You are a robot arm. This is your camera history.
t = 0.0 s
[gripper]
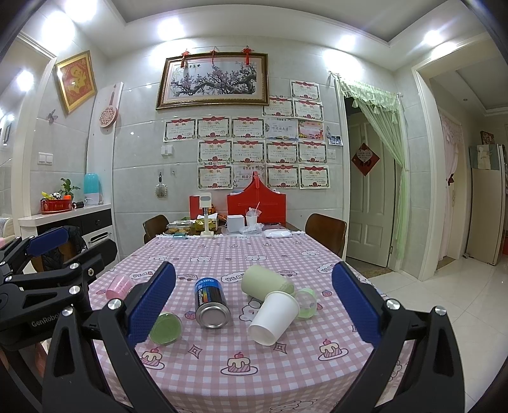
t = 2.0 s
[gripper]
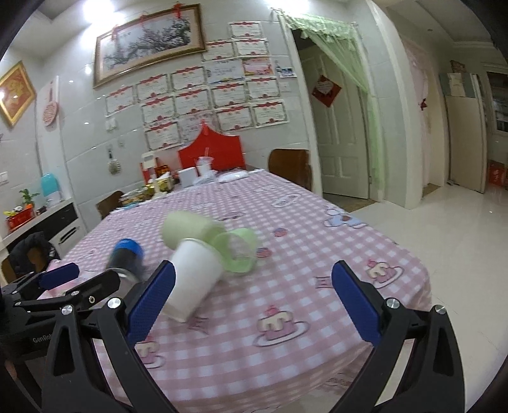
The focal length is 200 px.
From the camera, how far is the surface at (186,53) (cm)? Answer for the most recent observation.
107.1cm.

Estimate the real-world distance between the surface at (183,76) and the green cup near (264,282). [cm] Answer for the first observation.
176.6cm.

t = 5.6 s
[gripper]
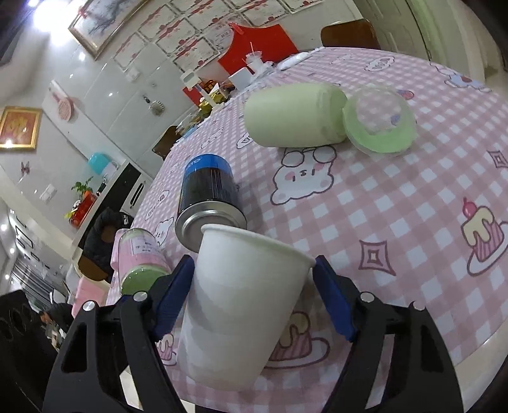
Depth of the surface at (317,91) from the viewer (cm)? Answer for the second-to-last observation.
200.4cm.

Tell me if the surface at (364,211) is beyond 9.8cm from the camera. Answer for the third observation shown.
Yes.

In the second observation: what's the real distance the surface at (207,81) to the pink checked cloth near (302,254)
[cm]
141.6cm.

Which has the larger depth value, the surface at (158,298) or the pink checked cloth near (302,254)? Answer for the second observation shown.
The pink checked cloth near (302,254).

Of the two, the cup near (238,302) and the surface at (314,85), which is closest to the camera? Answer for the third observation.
The cup near (238,302).

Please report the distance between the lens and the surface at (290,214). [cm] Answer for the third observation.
17.3cm.

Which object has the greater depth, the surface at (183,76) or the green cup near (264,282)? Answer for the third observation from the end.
The surface at (183,76).

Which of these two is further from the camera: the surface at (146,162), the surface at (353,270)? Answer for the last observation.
The surface at (146,162).

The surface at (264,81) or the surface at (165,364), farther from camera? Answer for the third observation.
The surface at (264,81).

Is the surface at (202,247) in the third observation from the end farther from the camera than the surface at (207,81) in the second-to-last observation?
No.

